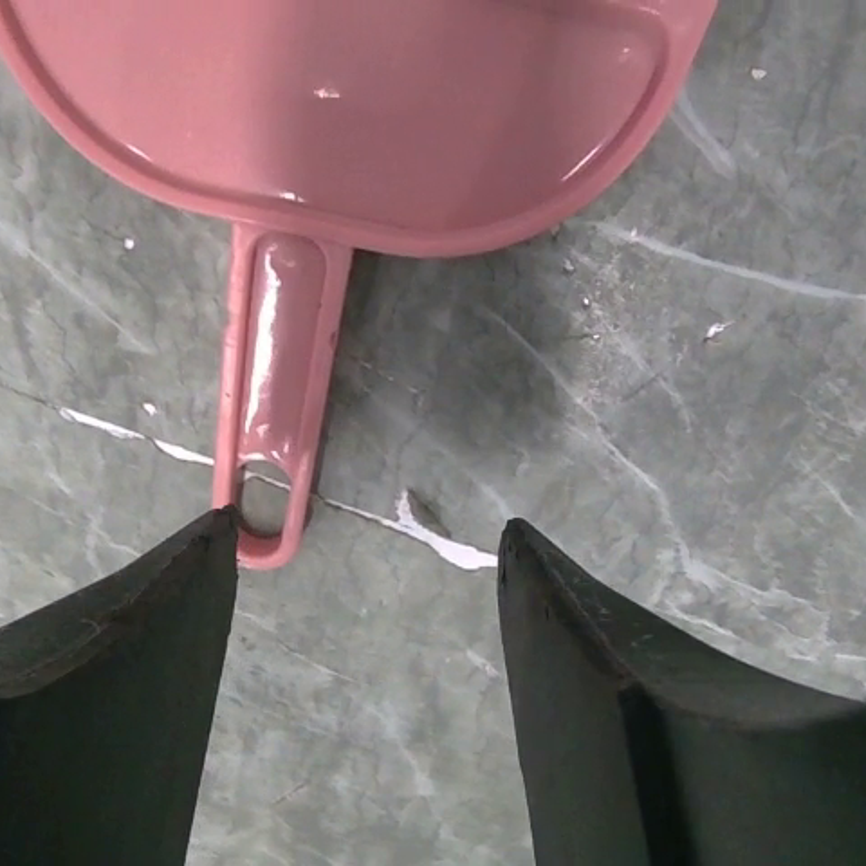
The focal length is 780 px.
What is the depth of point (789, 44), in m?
0.13
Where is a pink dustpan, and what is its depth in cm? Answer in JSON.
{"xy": [408, 127], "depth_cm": 13.6}
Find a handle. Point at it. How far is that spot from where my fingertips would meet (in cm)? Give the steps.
Where the fingertips would meet: pixel (366, 529), depth ~ 14.9 cm
Handle: pixel (285, 266), depth ~ 14.8 cm
Ahead = object depth - fingertip depth = 14.8 - 14.9 = -0.1 cm
Right of the fingertips ~ -1.5 cm
Down from the fingertips ~ -5.0 cm
Distance = sqrt(ahead**2 + right**2 + down**2) = sqrt((-0.1)**2 + (-1.5)**2 + (-5.0)**2) = 5.2 cm
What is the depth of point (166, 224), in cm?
15.2
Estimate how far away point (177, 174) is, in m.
0.14
